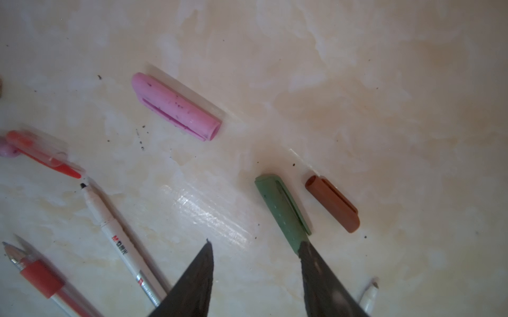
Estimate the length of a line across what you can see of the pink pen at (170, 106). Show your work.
Actual size: about 5.8 cm
Endpoints: (131, 81), (215, 135)
Apparent size = sqrt((215 - 131)^2 + (135 - 81)^2) = 100 px
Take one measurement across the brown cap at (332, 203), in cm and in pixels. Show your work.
Actual size: about 1.5 cm
Endpoints: (327, 209), (342, 194)
Apparent size = sqrt((342 - 327)^2 + (209 - 194)^2) = 21 px
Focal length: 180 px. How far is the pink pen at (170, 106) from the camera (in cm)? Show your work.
Depth = focal length * actual size / apparent size = 180 * 5.8 / 100 = 10.4 cm
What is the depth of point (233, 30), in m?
0.109
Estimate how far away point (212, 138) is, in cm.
11.9
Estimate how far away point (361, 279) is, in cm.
13.5
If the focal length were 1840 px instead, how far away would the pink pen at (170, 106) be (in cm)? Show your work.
Depth = focal length * actual size / apparent size = 1840 * 5.8 / 100 = 106.7 cm
